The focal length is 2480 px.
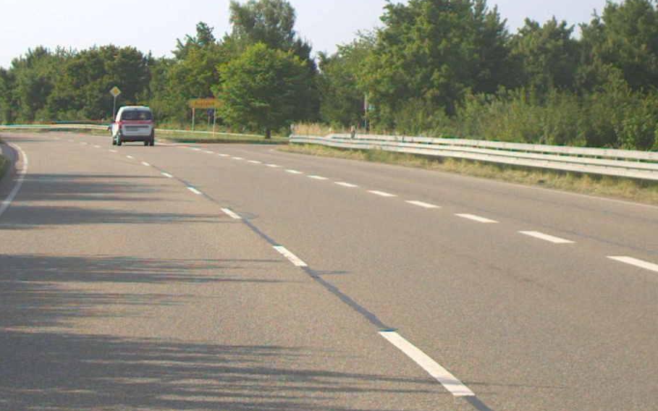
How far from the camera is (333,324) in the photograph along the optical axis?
1871 cm

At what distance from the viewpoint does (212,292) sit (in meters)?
21.9

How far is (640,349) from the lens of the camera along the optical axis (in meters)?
17.3

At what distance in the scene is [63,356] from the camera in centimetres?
1597

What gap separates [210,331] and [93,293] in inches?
158

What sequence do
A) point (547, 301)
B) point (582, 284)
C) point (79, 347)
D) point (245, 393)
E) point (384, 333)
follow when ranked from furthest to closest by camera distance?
point (582, 284), point (547, 301), point (384, 333), point (79, 347), point (245, 393)

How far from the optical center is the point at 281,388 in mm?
14281

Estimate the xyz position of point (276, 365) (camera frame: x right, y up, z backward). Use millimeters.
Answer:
(-330, -1001, -15662)

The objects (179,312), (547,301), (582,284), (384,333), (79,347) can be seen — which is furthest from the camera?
(582,284)

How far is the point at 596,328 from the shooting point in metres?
18.8

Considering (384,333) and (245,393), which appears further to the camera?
(384,333)

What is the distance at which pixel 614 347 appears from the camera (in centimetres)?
1722

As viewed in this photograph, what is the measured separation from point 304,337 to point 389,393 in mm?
3522

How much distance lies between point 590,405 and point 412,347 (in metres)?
3.31

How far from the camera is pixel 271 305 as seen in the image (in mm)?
20423

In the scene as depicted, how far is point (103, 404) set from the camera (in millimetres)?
13389

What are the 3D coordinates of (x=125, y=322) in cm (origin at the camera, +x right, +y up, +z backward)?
(-152, -87, -1857)

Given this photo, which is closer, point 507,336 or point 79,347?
point 79,347

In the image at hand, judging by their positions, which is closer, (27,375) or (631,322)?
(27,375)

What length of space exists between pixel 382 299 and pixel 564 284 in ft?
10.8

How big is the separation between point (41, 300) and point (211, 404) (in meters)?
7.33

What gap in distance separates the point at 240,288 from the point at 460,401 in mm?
8880

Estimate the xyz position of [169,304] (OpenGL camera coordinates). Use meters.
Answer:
(-1.31, -0.81, -20.37)
